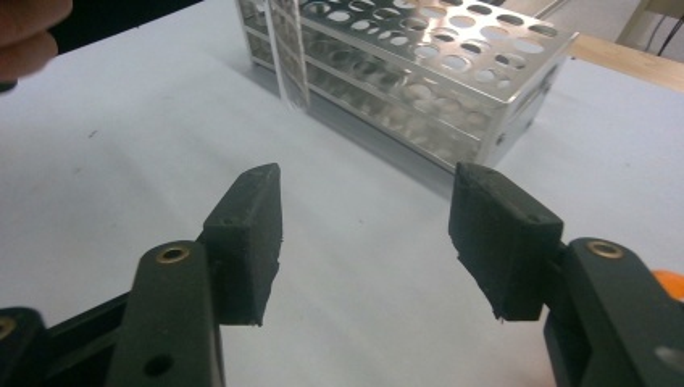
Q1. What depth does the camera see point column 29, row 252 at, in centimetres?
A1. 22

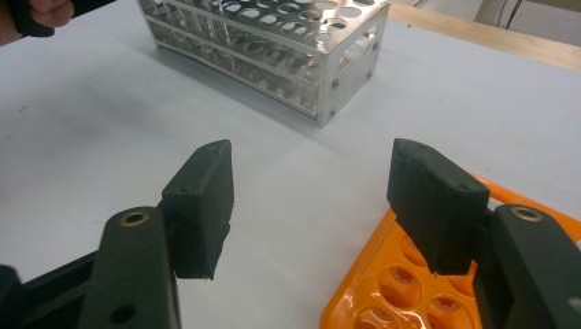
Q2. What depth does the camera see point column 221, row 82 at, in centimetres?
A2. 31

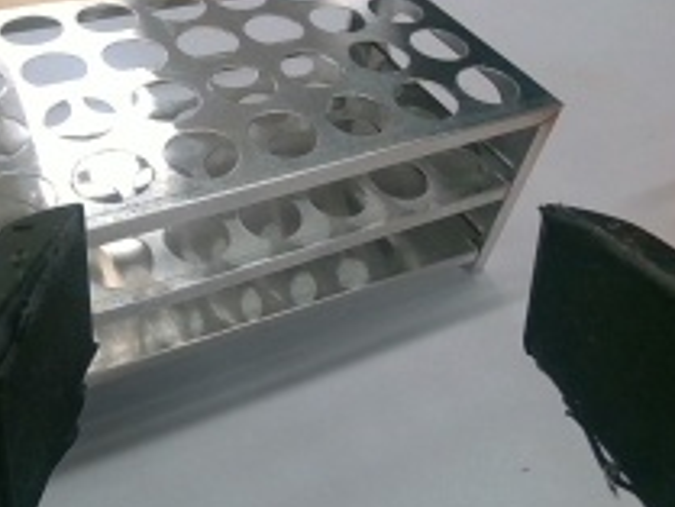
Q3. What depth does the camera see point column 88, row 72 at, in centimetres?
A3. 19

